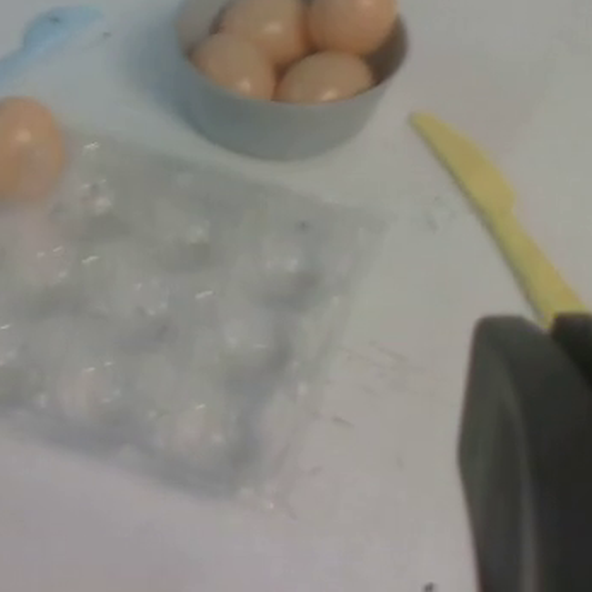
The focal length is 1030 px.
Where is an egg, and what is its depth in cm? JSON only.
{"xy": [353, 11], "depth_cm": 51.5}
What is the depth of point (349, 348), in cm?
44.0
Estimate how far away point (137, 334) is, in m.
0.441
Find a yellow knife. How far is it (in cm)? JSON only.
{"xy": [478, 177], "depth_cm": 51.5}
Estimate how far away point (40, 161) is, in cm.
48.4
